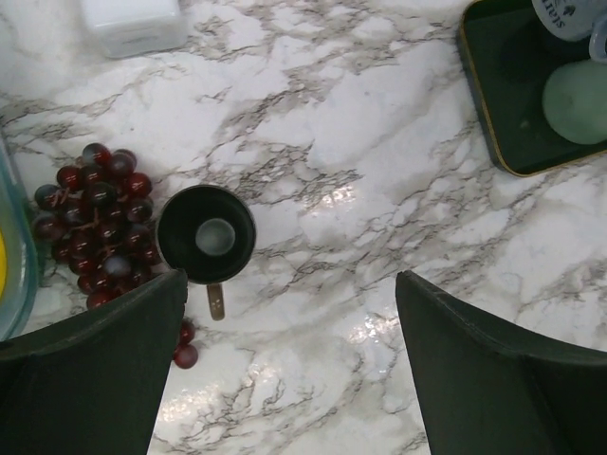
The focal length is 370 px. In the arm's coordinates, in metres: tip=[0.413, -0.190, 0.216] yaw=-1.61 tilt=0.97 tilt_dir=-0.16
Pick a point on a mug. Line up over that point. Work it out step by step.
Mug: at (205, 227)
Going straight down, the gripper lands at: (261, 269)
Error right in the image ≈ -0.050 m
Error up in the image ≈ 0.037 m
Image right, in the arm's axes = (cos(yaw), sin(yaw)) = (cos(-1.61), sin(-1.61)) = (-0.039, -0.999)
Image up, in the arm's axes = (-sin(yaw), cos(yaw)) = (0.999, -0.039)
Move = error right * image right + error up * image up = -0.050 * (-0.039, -0.999) + 0.037 * (0.999, -0.039) = (0.039, 0.049) m
New position = tip + move = (0.413, -0.190) + (0.039, 0.049) = (0.452, -0.141) m
Distance to move = sqrt(0.039^2 + 0.049^2) = 0.063 m
Already lined up (within 0.02 m)? 0.063 >= 0.02, so no
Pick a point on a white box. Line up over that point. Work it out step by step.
White box: at (127, 27)
Going straight down, the gripper lands at: (261, 269)
Error right in the image ≈ -0.111 m
Error up in the image ≈ 0.191 m
Image right, in the arm's axes = (cos(yaw), sin(yaw)) = (cos(-1.61), sin(-1.61)) = (-0.039, -0.999)
Image up, in the arm's axes = (-sin(yaw), cos(yaw)) = (0.999, -0.039)
Move = error right * image right + error up * image up = -0.111 * (-0.039, -0.999) + 0.191 * (0.999, -0.039) = (0.195, 0.103) m
New position = tip + move = (0.413, -0.190) + (0.195, 0.103) = (0.608, -0.087) m
Distance to move = sqrt(0.195^2 + 0.103^2) = 0.221 m
Already lined up (within 0.02 m)? 0.221 >= 0.02, so no
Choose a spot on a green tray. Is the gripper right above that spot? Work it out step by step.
Green tray: at (508, 65)
Going straight down, the gripper lands at: (261, 269)
Error right in the image ≈ 0.255 m
Error up in the image ≈ 0.213 m
Image right, in the arm's axes = (cos(yaw), sin(yaw)) = (cos(-1.61), sin(-1.61)) = (-0.039, -0.999)
Image up, in the arm's axes = (-sin(yaw), cos(yaw)) = (0.999, -0.039)
Move = error right * image right + error up * image up = 0.255 * (-0.039, -0.999) + 0.213 * (0.999, -0.039) = (0.203, -0.263) m
New position = tip + move = (0.413, -0.190) + (0.203, -0.263) = (0.616, -0.453) m
Distance to move = sqrt(0.203^2 + (-0.263)^2) = 0.332 m
Lined up (within 0.02 m)? 0.332 >= 0.02, so no
